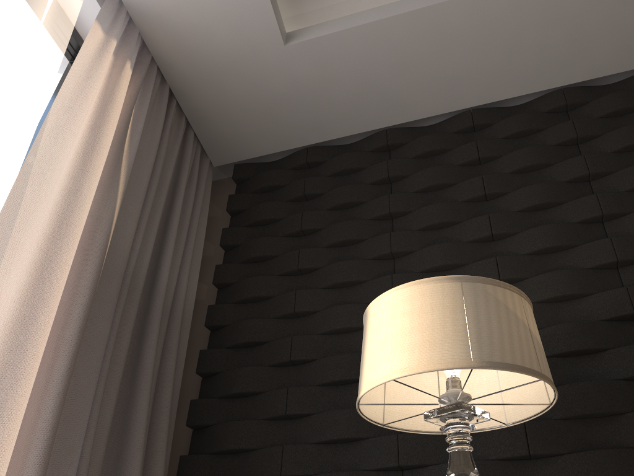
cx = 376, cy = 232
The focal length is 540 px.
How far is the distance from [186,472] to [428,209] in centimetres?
131

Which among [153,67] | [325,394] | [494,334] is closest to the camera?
[494,334]

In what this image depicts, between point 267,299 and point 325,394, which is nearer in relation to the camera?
point 325,394

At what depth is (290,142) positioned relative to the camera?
8.66ft

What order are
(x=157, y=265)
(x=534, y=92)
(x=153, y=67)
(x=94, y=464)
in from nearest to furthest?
(x=94, y=464)
(x=157, y=265)
(x=153, y=67)
(x=534, y=92)

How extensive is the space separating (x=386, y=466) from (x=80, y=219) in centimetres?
120

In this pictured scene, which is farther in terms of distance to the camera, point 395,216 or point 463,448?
point 395,216

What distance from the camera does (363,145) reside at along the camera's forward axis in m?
2.58

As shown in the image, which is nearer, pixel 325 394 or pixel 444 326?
pixel 444 326

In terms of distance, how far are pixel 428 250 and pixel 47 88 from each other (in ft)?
4.52

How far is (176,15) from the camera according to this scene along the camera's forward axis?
6.83 ft

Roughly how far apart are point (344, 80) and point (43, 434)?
1.67 meters

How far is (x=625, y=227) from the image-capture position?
196 cm

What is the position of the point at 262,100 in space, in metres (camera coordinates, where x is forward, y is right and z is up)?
(2.43, -0.51, 0.59)

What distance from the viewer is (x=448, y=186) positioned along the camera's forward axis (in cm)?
230

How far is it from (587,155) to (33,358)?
1959 mm

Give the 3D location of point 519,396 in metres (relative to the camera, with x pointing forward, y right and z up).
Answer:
(1.41, 0.37, -0.42)

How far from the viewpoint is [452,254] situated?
2069 millimetres

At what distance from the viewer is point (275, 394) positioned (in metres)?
1.96

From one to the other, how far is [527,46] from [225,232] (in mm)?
1537

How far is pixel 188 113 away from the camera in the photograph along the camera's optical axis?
2.48 m

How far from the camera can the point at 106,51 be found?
1894mm

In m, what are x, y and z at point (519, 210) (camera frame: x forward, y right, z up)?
(2.11, 0.55, 0.09)
